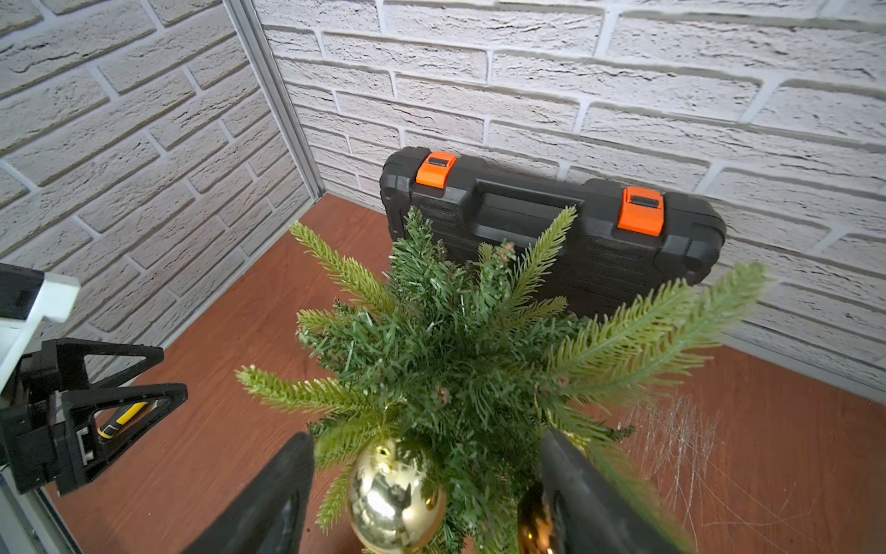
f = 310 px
<question>How should I move, left or right, to get my gripper in line with the gold ball at pixel x=395, y=520?</question>
<answer>left</answer>
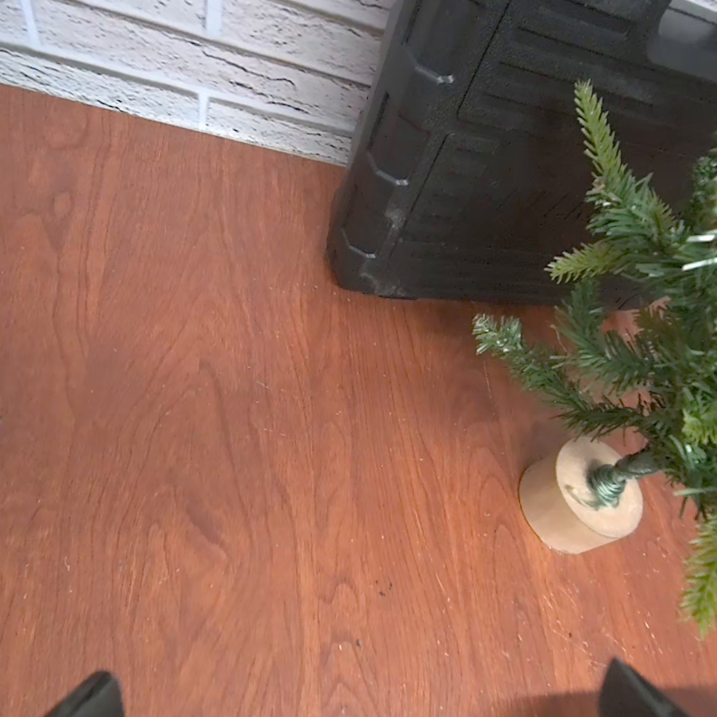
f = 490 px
<question>How should I move, left or right, to get my gripper in line with the black case at pixel x=459, y=207?</question>
<answer>right</answer>
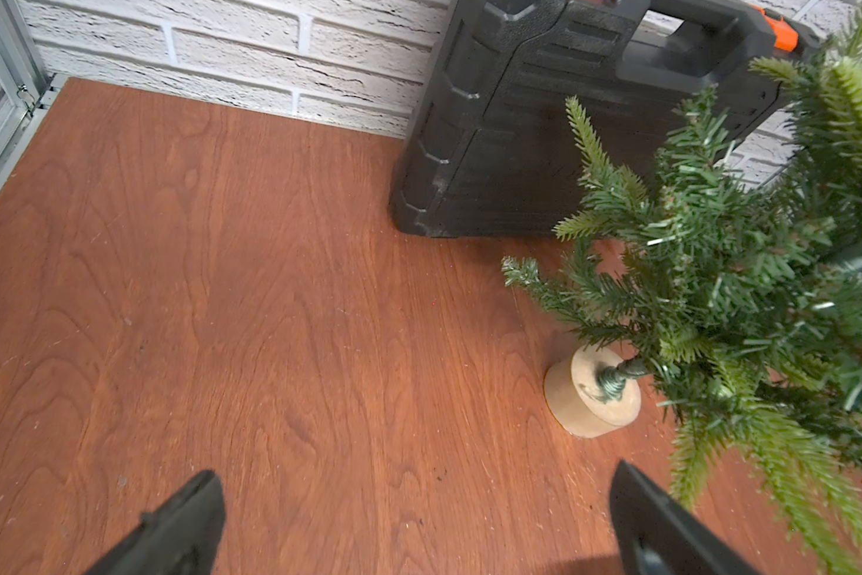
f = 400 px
<question>How should I move, left or right, to get my gripper in line with the black case at pixel x=540, y=40?</question>
<answer>right</answer>
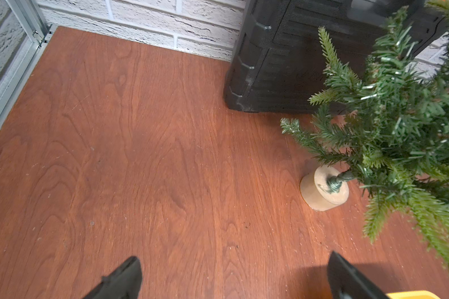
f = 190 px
<question>How should I move, left or right, to get my gripper in line with the black case at pixel x=274, y=75?</question>
<answer>right</answer>
